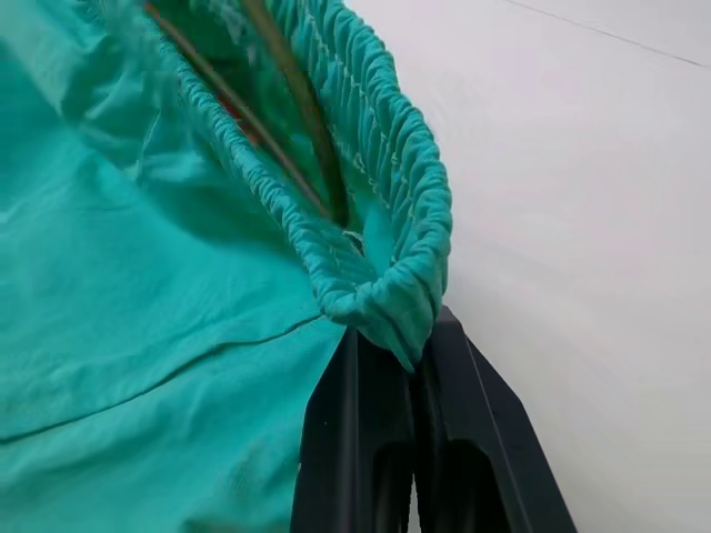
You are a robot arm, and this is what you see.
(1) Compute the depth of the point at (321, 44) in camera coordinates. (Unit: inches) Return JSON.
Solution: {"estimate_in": 3.4}
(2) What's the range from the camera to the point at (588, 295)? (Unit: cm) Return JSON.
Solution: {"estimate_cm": 18.1}
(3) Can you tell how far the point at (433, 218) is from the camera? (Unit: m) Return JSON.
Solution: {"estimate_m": 0.062}
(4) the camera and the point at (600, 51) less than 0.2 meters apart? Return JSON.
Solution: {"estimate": false}
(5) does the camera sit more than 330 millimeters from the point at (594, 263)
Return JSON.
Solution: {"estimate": false}
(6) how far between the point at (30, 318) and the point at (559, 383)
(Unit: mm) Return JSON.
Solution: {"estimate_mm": 183}
